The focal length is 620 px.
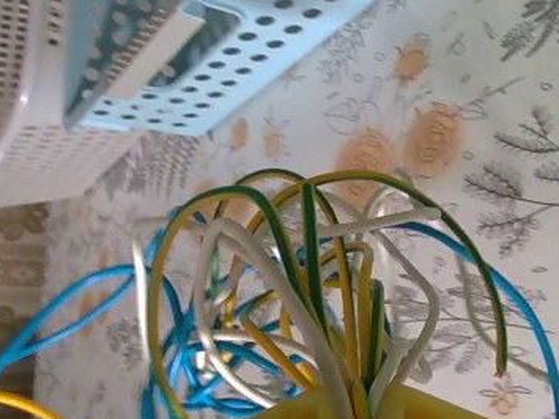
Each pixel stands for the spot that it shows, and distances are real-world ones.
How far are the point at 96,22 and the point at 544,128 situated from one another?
29.0 centimetres

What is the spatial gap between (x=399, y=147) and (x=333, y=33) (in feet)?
0.262

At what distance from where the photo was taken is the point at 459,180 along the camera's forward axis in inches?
8.68

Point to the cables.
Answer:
(299, 282)

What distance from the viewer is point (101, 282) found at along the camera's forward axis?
1.722 ft

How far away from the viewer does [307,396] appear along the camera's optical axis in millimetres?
88

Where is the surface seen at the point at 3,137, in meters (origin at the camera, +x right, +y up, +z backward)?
(-0.162, 0.043, -0.381)

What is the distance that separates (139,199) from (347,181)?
24.7 centimetres

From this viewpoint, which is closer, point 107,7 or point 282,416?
point 282,416

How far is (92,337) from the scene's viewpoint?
1.725 feet

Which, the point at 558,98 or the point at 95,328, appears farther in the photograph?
the point at 95,328

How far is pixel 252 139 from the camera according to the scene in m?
0.349

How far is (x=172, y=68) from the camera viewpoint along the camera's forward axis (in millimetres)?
315

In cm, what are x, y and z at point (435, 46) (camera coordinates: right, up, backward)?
(6.2, 6.5, -23.8)

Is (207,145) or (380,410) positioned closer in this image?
(380,410)

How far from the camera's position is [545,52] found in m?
0.195

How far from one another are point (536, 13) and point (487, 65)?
2.5 centimetres

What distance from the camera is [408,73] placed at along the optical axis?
24.9 centimetres
